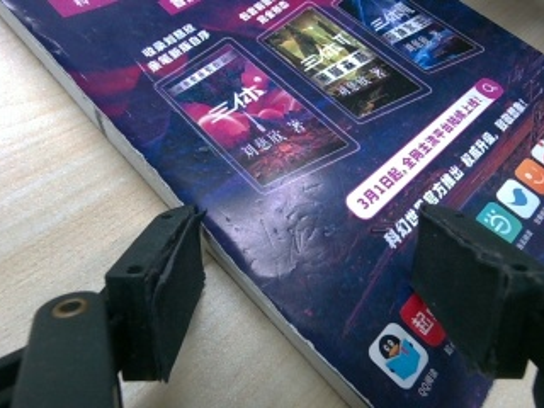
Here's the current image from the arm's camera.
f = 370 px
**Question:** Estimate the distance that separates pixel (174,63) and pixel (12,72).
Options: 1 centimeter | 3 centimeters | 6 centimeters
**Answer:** 6 centimeters

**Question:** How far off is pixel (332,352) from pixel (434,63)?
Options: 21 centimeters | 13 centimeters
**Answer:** 13 centimeters

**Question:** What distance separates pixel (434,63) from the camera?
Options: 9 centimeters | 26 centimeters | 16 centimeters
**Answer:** 16 centimeters

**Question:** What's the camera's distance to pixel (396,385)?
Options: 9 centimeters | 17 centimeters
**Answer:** 9 centimeters

